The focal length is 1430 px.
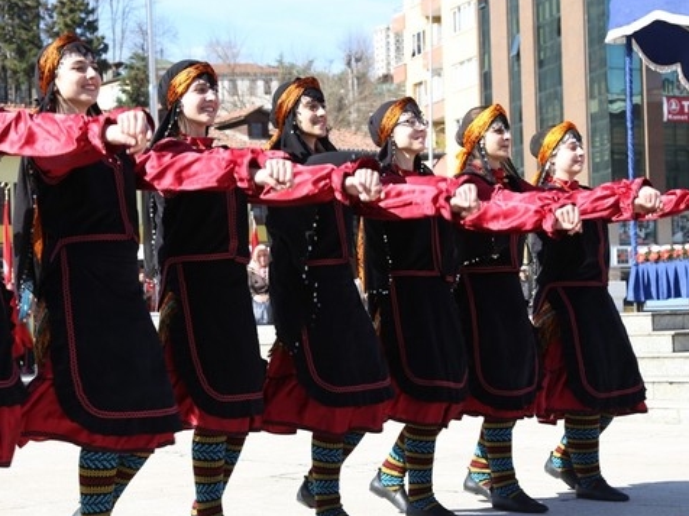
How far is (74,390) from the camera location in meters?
5.07

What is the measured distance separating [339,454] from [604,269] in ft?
6.64

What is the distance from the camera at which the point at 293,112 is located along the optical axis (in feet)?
21.0

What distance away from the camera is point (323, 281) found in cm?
617

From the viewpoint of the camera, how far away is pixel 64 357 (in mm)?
5131

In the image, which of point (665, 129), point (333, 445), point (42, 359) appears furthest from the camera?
point (665, 129)

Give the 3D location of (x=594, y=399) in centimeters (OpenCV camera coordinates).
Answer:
(124, 71, 719)

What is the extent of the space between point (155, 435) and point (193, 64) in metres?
1.70

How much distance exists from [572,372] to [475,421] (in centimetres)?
425

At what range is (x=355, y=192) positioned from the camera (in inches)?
211

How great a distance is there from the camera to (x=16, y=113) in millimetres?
4681

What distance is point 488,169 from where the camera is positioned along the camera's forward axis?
279 inches

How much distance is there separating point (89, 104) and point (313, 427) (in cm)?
168

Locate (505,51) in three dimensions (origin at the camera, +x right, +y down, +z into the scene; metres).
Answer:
(6.44, -8.27, 57.61)

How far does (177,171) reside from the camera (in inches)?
204

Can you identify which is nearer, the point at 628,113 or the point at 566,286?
the point at 566,286

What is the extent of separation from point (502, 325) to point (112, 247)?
2.36 m

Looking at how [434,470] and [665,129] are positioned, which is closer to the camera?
[434,470]

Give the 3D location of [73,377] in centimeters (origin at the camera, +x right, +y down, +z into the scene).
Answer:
(-97, 43, 509)

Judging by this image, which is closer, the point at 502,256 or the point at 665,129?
the point at 502,256

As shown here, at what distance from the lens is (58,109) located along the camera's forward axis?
542cm

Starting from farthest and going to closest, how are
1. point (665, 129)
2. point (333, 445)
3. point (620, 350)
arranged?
point (665, 129)
point (620, 350)
point (333, 445)

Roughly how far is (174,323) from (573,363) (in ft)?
7.79
